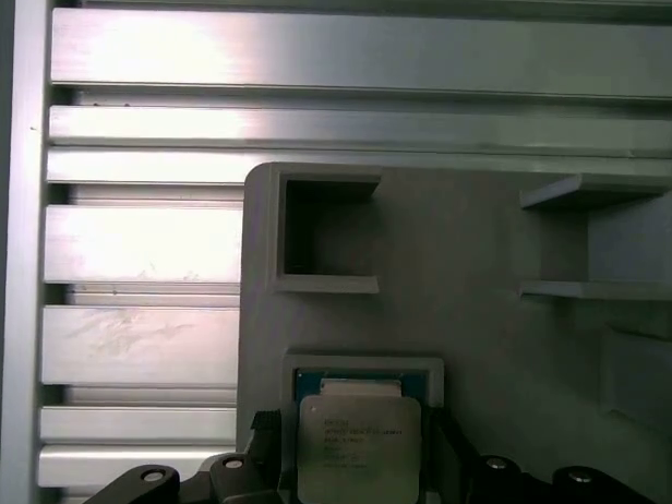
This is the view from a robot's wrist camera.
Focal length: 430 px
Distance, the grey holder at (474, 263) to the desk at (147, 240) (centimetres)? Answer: My estimate is 12.9 cm.
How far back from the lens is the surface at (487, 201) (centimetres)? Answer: Close to 17.0 cm.
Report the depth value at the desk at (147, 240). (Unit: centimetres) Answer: Depth: 17.1 cm.
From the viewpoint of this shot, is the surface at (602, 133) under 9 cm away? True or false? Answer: False
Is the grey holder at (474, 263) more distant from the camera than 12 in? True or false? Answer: False
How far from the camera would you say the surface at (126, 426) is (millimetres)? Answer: It's about 168 mm away.
